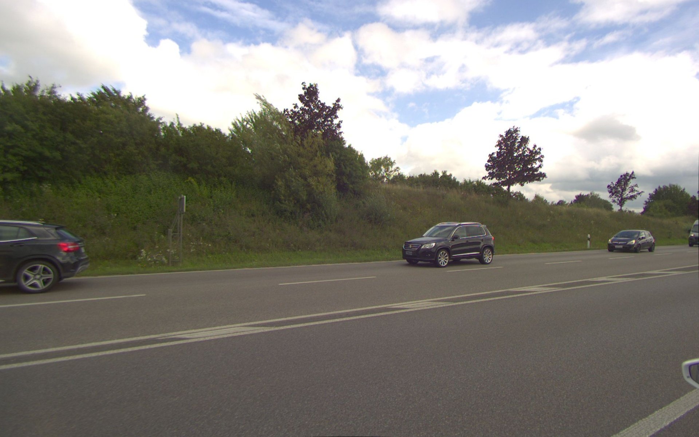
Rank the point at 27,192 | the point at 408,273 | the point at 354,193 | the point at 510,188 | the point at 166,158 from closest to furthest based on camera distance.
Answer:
the point at 408,273 → the point at 27,192 → the point at 166,158 → the point at 354,193 → the point at 510,188

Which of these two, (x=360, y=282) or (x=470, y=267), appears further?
(x=470, y=267)

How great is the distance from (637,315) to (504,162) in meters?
27.7

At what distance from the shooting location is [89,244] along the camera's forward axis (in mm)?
8311

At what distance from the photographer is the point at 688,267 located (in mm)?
13414

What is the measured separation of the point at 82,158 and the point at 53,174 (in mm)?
1337

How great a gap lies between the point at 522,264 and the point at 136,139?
17995 mm

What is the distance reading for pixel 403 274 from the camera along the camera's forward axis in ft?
35.2

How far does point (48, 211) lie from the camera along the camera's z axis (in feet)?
45.5

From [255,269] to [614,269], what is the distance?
12.4 meters

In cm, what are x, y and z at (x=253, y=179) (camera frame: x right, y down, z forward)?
(-564, -229, 2041)

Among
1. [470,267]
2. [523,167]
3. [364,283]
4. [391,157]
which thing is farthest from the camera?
[391,157]

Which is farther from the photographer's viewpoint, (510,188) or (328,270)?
(510,188)

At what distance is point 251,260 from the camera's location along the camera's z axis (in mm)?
13734

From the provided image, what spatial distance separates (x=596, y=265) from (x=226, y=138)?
59.0ft

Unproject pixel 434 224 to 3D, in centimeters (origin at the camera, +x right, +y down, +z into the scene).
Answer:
(543, 21, 2378)

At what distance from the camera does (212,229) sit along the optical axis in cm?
1548

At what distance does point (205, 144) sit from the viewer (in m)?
19.5

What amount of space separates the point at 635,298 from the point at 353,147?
19.5 meters

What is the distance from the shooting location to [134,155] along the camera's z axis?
16430mm

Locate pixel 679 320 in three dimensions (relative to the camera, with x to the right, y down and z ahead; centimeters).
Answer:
(522, 152, 573)

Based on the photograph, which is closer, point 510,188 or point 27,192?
point 27,192

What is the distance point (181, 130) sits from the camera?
18.7m
